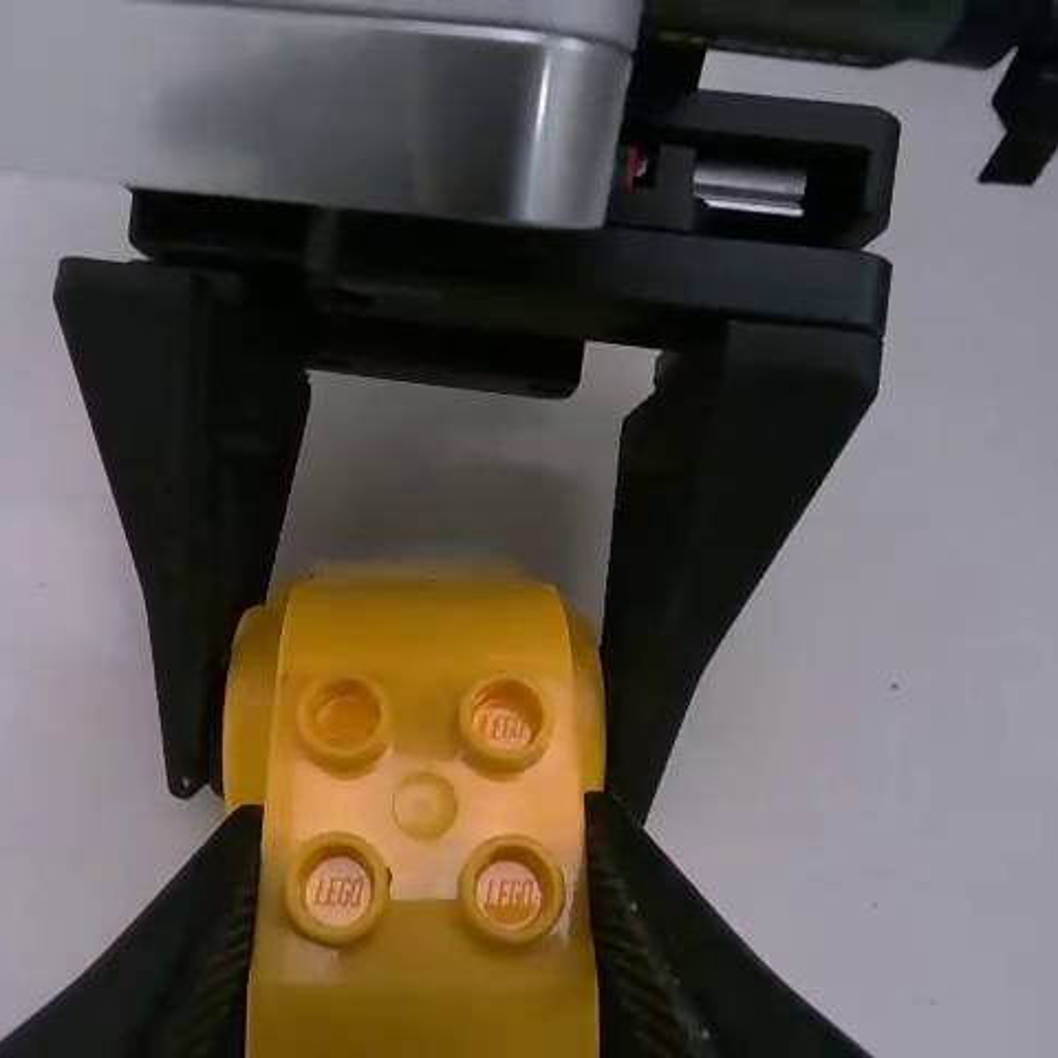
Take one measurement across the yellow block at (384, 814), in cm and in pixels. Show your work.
True size ≈ 3.2 cm
Edge pixels: (265, 814), (583, 814)
Apparent size = 583 - 265 = 318 px
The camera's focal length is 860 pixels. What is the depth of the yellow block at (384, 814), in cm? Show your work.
Distance from the camera = focal length * true size / apparent size = 860 * 3.2 / 318 = 8.7 cm
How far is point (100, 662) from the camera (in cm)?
15.8
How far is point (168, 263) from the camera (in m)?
0.108
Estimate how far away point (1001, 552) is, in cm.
17.7
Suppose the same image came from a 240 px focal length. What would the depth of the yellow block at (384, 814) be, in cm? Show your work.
Distance from the camera = focal length * true size / apparent size = 240 * 3.2 / 318 = 2.4 cm
